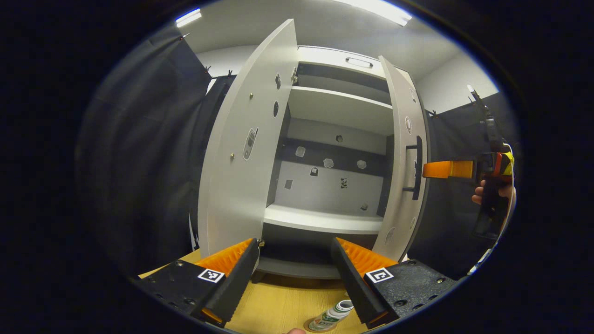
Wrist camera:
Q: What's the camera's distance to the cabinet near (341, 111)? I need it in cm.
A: The cabinet near (341, 111) has a depth from the camera of 51.6 cm.
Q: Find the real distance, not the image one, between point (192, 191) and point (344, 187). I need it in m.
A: Between point (192, 191) and point (344, 187), the distance is 0.940 m.
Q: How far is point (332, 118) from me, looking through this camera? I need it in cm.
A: Seen from the camera, point (332, 118) lies at a depth of 59.5 cm.
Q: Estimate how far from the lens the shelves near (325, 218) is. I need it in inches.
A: The shelves near (325, 218) sits 18.6 in from the camera.
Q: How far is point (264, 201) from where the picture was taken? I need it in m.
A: The z-distance from the camera to point (264, 201) is 0.355 m.
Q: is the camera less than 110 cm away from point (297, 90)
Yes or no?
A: yes
